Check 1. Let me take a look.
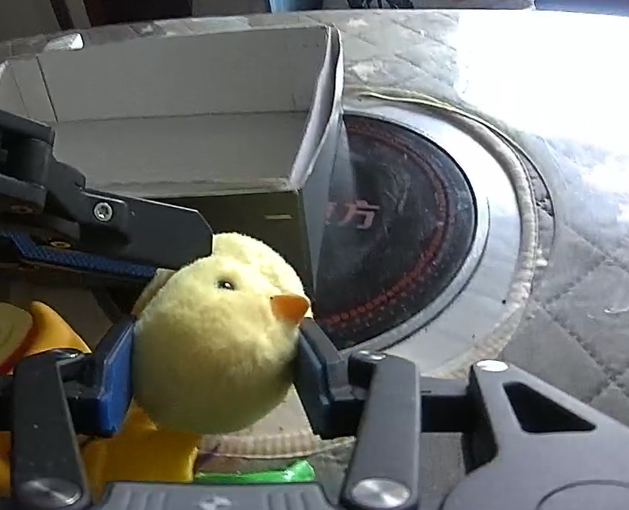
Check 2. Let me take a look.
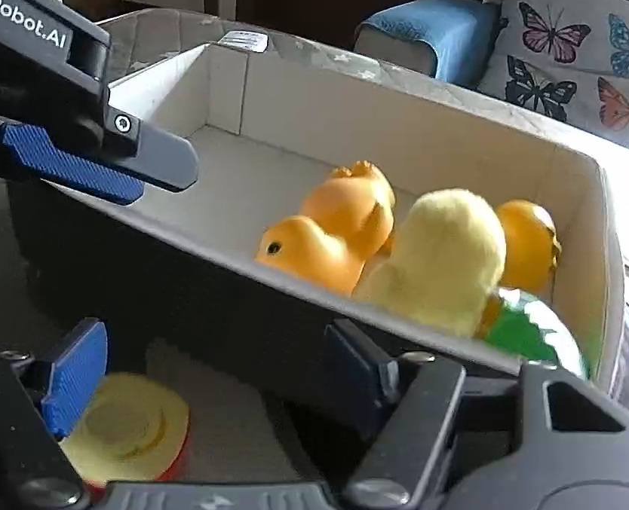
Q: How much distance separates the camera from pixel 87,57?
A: 117 mm
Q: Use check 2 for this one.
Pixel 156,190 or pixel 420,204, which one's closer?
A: pixel 420,204
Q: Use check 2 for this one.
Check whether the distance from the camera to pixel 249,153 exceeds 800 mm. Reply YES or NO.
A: NO
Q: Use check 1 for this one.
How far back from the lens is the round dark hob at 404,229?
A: 306 mm
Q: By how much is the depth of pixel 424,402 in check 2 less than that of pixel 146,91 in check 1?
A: 323 mm
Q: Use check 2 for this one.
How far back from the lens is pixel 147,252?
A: 210 mm
